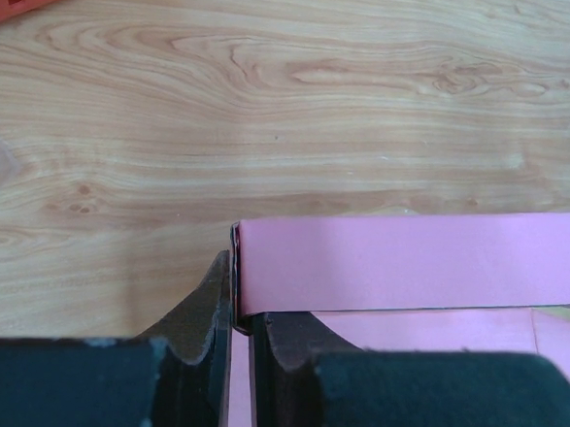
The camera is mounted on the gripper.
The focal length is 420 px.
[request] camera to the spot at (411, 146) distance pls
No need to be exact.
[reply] 32 cm
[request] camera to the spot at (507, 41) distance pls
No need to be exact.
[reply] 39 cm
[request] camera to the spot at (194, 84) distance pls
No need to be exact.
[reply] 26 cm
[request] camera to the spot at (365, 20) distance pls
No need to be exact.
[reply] 33 cm
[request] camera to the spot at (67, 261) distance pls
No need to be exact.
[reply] 21 cm
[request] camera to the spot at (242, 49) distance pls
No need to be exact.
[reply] 28 cm
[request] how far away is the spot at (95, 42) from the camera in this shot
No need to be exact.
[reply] 24 cm
